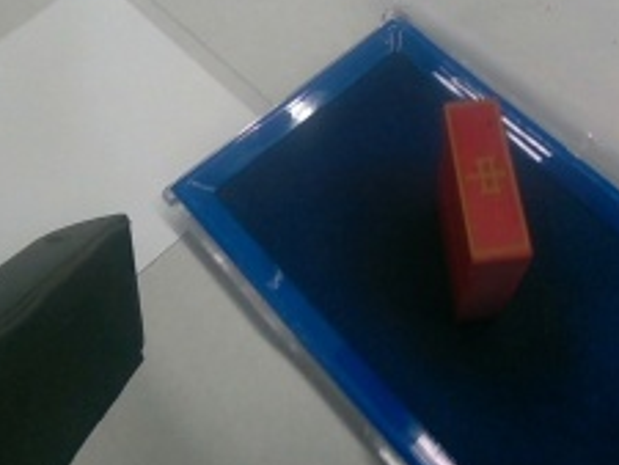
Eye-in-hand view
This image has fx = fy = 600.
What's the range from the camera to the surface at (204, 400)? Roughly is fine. approximately 6 in
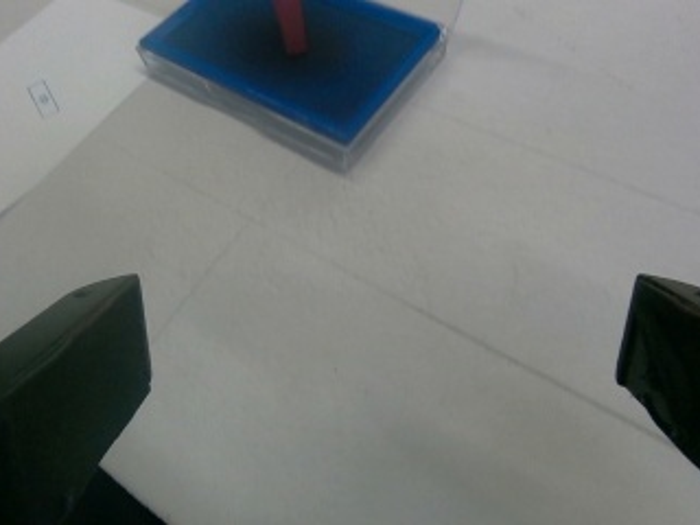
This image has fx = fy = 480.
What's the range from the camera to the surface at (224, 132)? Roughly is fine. approximately 9 in
